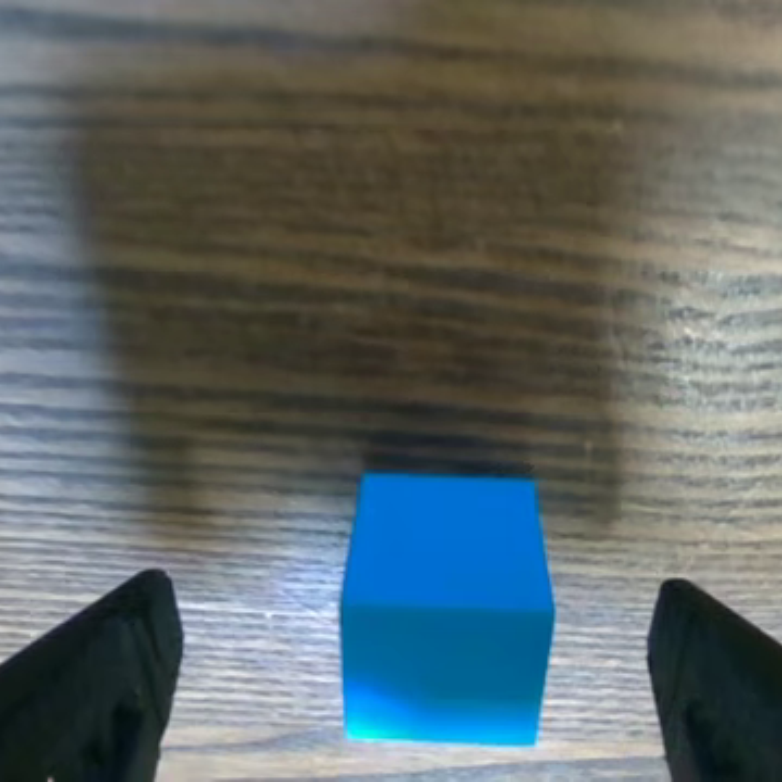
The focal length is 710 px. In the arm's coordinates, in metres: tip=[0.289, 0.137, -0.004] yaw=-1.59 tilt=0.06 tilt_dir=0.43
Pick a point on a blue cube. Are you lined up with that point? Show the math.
Blue cube: pixel (448, 585)
Where the gripper would land: (411, 617)
Offset right in the picture ≈ 0.005 m
Offset up in the picture ≈ 0.013 m
Picture right, in the arm's axes = (cos(yaw), sin(yaw)) = (cos(-1.59), sin(-1.59)) = (-0.019, -1.000)
Picture up, in the arm's axes = (-sin(yaw), cos(yaw)) = (1.000, -0.019)
Move = offset right × picture right + offset up × picture up = 0.005 × (-0.019, -1.000) + 0.013 × (1.000, -0.019) = (0.013, -0.005) m
New position = tip + move = (0.289, 0.137) + (0.013, -0.005) = (0.302, 0.132) m
Length of the move = √(0.013² + (-0.005)²) = 0.014 m
Lined up (within 0.02 m)? 0.014 < 0.02, so yes
